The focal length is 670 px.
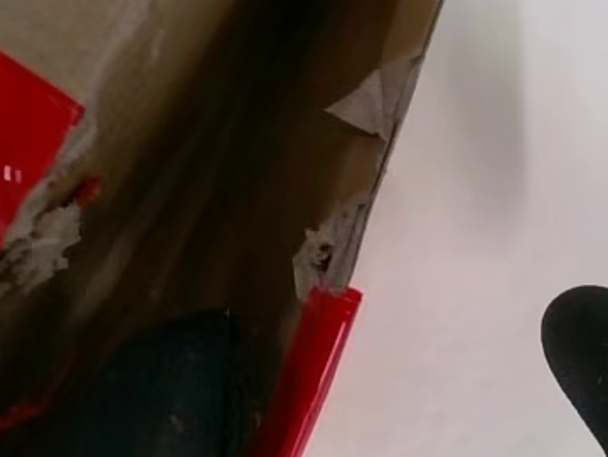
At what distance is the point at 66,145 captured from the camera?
0.068m

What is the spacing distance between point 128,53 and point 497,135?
0.315 ft

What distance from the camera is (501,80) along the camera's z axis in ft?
0.475

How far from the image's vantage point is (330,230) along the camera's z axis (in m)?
0.092

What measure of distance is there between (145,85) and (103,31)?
0.46 inches

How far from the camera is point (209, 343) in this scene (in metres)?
0.082

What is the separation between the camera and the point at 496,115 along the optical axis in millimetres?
144

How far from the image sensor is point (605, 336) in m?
0.086

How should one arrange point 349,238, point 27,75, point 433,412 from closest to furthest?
point 27,75 → point 349,238 → point 433,412

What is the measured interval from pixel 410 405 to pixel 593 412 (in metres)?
0.052

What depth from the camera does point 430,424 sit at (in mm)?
135

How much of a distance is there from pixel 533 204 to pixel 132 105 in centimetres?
9.8

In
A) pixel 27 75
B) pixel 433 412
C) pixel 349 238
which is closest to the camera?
pixel 27 75

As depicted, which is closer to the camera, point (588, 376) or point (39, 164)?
point (39, 164)

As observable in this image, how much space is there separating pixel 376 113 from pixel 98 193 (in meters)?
0.038

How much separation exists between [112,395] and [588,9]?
0.436ft

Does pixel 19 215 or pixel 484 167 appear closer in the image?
pixel 19 215

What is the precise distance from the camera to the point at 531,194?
0.145 meters

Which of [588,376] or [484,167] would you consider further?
[484,167]

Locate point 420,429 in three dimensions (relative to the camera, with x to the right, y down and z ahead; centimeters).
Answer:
(2.4, 4.2, 13.5)

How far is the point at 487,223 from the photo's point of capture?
14.2cm

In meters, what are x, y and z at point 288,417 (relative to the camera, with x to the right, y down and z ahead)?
(-0.002, 0.025, 0.087)

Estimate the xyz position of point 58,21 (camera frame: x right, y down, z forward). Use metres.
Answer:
(-0.022, -0.019, 0.065)
